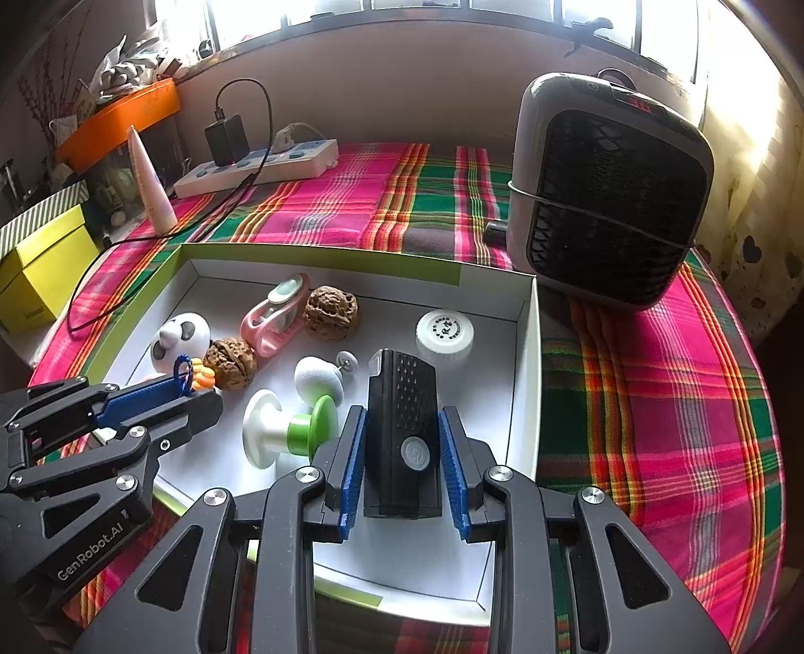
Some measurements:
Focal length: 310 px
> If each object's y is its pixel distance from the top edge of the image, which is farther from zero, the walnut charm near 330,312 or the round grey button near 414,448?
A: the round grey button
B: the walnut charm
A
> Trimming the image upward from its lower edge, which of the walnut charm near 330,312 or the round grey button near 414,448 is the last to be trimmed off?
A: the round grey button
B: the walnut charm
B
